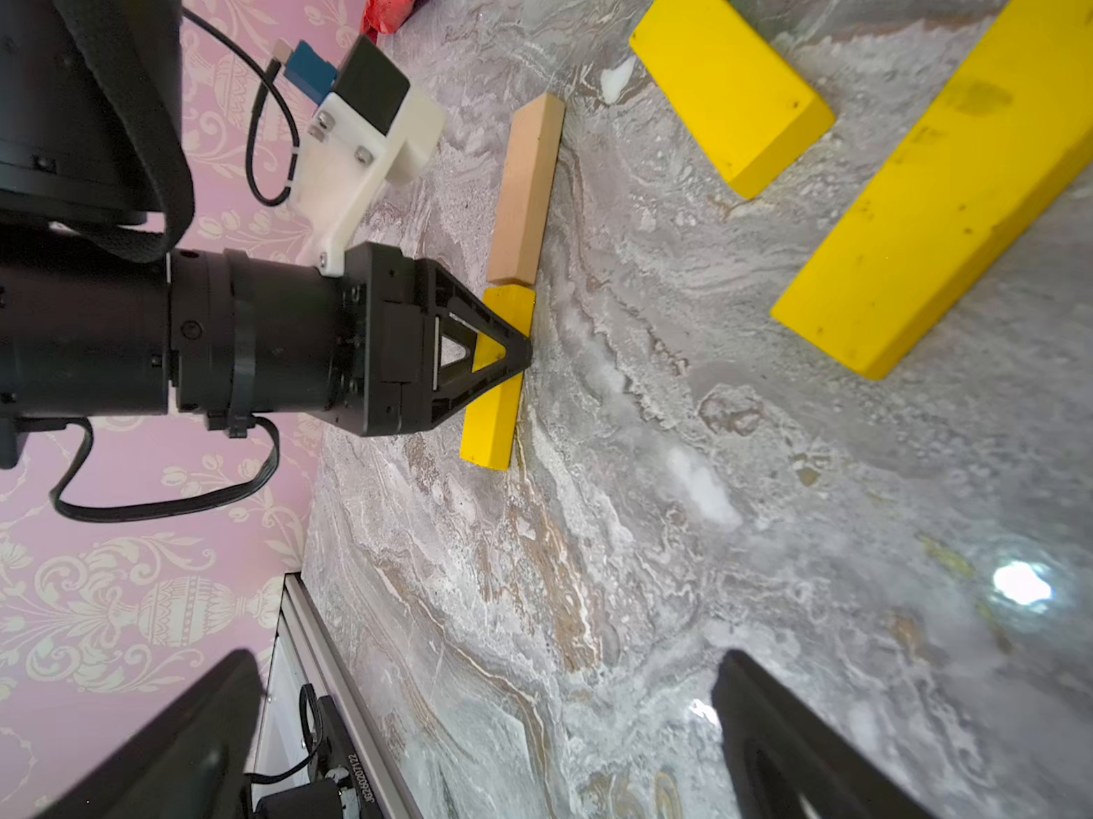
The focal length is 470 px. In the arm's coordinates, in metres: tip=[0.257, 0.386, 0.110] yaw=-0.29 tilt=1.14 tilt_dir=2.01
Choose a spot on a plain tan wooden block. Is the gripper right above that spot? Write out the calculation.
Plain tan wooden block: pixel (538, 123)
Where the gripper would land: (740, 637)
Offset right in the image ≈ -0.058 m
Offset up in the image ≈ 0.222 m
Image right, in the arm's axes = (cos(yaw), sin(yaw)) = (cos(-0.29), sin(-0.29)) = (0.958, -0.286)
Image up, in the arm's axes = (-sin(yaw), cos(yaw)) = (0.286, 0.958)
Move = offset right * image right + offset up * image up = -0.058 * (0.958, -0.286) + 0.222 * (0.286, 0.958) = (0.008, 0.229) m
Target = tip + move = (0.257, 0.386) + (0.008, 0.229) = (0.265, 0.615) m
Length of the move = sqrt(0.008^2 + 0.229^2) = 0.229 m
Lined up (within 0.02 m)? 0.229 >= 0.02, so no
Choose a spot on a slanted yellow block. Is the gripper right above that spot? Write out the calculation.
Slanted yellow block: pixel (743, 100)
Where the gripper would land: (740, 637)
Offset right in the image ≈ 0.035 m
Offset up in the image ≈ 0.156 m
Image right, in the arm's axes = (cos(yaw), sin(yaw)) = (cos(-0.29), sin(-0.29)) = (0.958, -0.286)
Image up, in the arm's axes = (-sin(yaw), cos(yaw)) = (0.286, 0.958)
Move = offset right * image right + offset up * image up = 0.035 * (0.958, -0.286) + 0.156 * (0.286, 0.958) = (0.078, 0.139) m
Target = tip + move = (0.257, 0.386) + (0.078, 0.139) = (0.335, 0.525) m
Length of the move = sqrt(0.078^2 + 0.139^2) = 0.159 m
Lined up (within 0.02 m)? 0.159 >= 0.02, so no
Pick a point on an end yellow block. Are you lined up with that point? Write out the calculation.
End yellow block: pixel (492, 414)
Where the gripper would land: (740, 637)
Offset right in the image ≈ -0.107 m
Offset up in the image ≈ 0.089 m
Image right, in the arm's axes = (cos(yaw), sin(yaw)) = (cos(-0.29), sin(-0.29)) = (0.958, -0.286)
Image up, in the arm's axes = (-sin(yaw), cos(yaw)) = (0.286, 0.958)
Move = offset right * image right + offset up * image up = -0.107 * (0.958, -0.286) + 0.089 * (0.286, 0.958) = (-0.077, 0.116) m
Target = tip + move = (0.257, 0.386) + (-0.077, 0.116) = (0.180, 0.502) m
Length of the move = sqrt((-0.077)^2 + 0.116^2) = 0.139 m
Lined up (within 0.02 m)? 0.139 >= 0.02, so no
